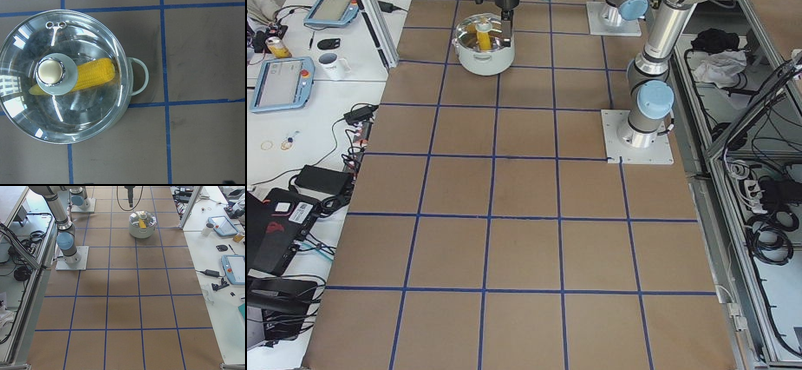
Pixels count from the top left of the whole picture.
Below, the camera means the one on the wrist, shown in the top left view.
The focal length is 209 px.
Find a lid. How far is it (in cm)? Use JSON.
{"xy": [95, 113], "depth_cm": 45.3}
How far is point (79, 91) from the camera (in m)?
0.46
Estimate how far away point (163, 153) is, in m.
0.52
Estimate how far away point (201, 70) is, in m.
0.52
